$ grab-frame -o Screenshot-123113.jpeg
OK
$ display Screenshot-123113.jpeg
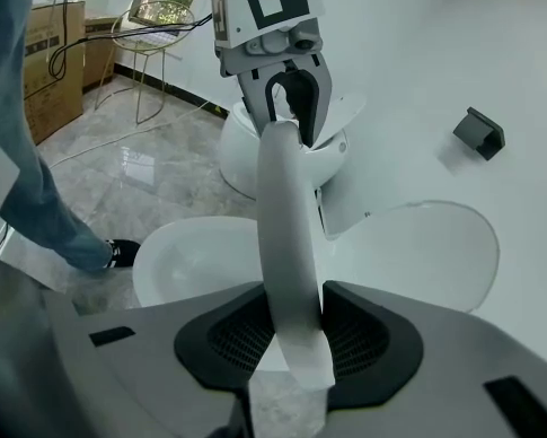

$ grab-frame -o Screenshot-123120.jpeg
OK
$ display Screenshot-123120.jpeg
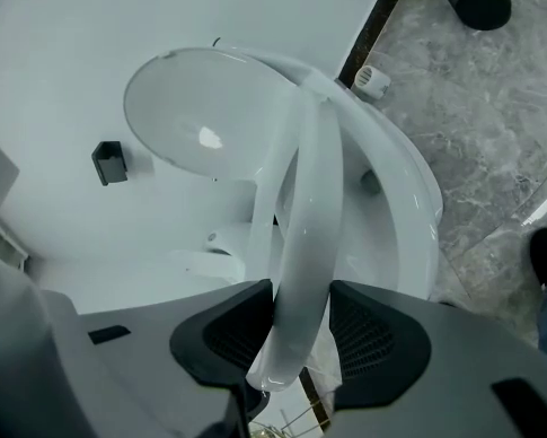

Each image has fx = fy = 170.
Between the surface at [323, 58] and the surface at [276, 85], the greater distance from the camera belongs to the surface at [323, 58].
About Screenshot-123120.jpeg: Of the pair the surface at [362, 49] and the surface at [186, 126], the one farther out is the surface at [362, 49].
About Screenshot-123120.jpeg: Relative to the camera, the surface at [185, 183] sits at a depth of 907 mm.
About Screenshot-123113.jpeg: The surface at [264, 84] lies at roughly 136 mm from the camera.
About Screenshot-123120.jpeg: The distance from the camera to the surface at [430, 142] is 357 mm.
